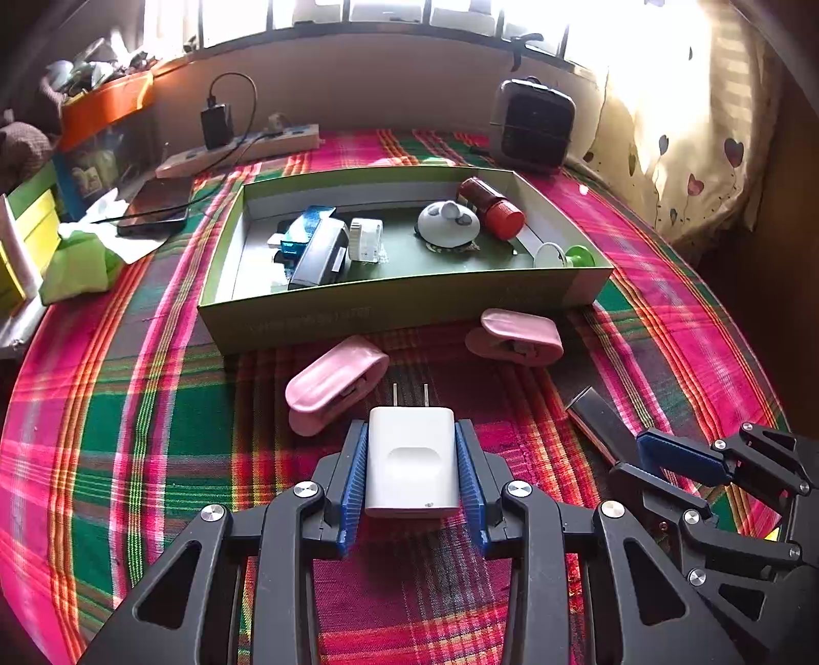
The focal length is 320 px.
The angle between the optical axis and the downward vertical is 41°.
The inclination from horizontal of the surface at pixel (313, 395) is 5°.
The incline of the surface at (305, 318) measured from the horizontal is 89°.
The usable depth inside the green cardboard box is 34 millimetres.
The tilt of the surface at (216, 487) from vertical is 90°.
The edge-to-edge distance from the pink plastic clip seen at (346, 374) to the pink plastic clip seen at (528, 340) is 43 millimetres.
